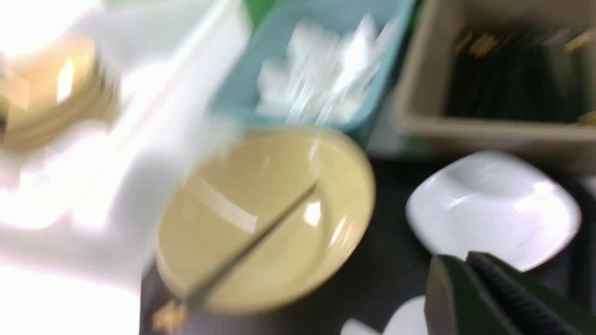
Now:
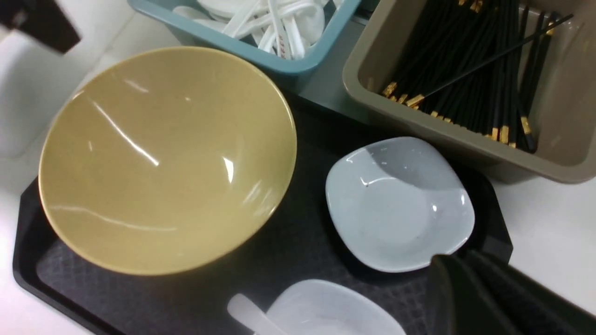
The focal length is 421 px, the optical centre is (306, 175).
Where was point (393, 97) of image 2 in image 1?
hidden
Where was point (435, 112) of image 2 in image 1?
hidden
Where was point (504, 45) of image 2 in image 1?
[542, 66]
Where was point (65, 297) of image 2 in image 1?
out of view
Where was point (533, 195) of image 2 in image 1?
out of view
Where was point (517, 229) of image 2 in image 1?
out of view
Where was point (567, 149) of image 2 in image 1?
out of view
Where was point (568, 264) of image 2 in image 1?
out of view
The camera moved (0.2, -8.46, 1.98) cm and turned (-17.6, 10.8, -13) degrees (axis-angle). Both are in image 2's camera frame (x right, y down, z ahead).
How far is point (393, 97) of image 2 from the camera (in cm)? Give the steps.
Same point in image 1: hidden, so can't triangulate
Depth: about 47.5 cm
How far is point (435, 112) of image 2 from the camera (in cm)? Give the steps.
Same point in image 1: hidden, so can't triangulate
Depth: about 46.0 cm
